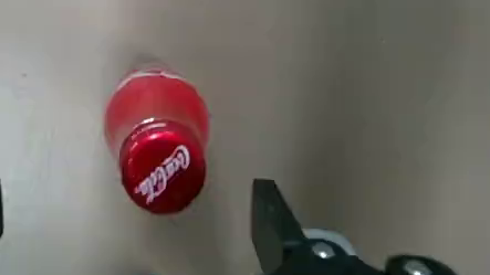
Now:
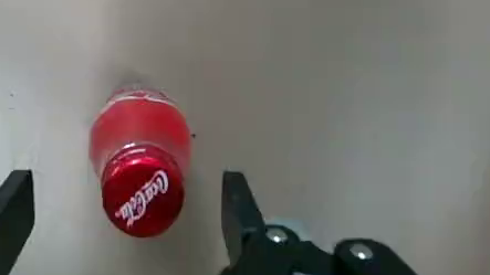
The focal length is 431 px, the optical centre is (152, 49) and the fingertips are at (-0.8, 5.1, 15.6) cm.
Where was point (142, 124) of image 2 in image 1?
[159, 100]
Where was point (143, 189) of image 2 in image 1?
[164, 164]
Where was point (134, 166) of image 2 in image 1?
[153, 141]
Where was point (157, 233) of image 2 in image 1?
[179, 209]
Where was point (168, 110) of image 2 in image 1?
[186, 88]
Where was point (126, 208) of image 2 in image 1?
[146, 184]
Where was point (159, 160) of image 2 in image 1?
[180, 135]
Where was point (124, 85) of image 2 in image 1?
[139, 65]
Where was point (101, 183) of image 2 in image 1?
[118, 159]
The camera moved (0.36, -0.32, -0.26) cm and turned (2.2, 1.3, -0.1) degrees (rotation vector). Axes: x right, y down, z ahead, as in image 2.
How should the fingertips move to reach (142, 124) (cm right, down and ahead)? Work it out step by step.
Match in image 1: (159, 100)
Lens distortion: small
With the camera's turn undone = (159, 100) rotated by (-2.2, -1.3, 0.1) degrees = (149, 117)
Disparity in x = 149 - 142 = 7 px, too small to triangulate
Depth ≈ 17.5 cm
Right of the camera = (x - centre x) · depth / focal length = (142 - 152) · 17.5 / 431 = -0.4 cm
Down from the camera = (y - centre y) · depth / focal length = (124 - 49) · 17.5 / 431 = 3.0 cm
From the fingertips = (right, down, depth) - fingertips = (-0.4, 3.0, 17.5) - (-0.8, 5.1, 15.6) = (0.4, -2.1, 1.9) cm
Is that point where the fingertips would close? no
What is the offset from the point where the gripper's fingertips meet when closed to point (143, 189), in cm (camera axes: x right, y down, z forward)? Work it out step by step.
Match in image 1: (164, 164)
Lens distortion: small
With the camera's turn undone = (164, 164) rotated by (-2.2, -1.3, 0.1) degrees = (154, 182)
Disparity in x = 154 - 143 = 11 px
Pixels from centre = 154 - 152 = 2 px
Depth = (focal length · move right - pixels from centre · move ahead) / disparity = (431 · 0.36 - 2 · (-0.26)) / 11 = (155.16 - (-0.52)) / 11 = 155.68 / 11 = 14.2 cm
Right of the camera = (x - centre x) · depth / focal length = (143 - 152) · 14.2 / 431 = -0.3 cm
Down from the camera = (y - centre y) · depth / focal length = (189 - 49) · 14.2 / 431 = 4.6 cm
From the fingertips = (right, down, depth) - fingertips = (-0.3, 4.6, 14.2) - (-0.8, 5.1, 15.6) = (0.5, -0.5, -1.4) cm
Is that point where the fingertips would close? yes
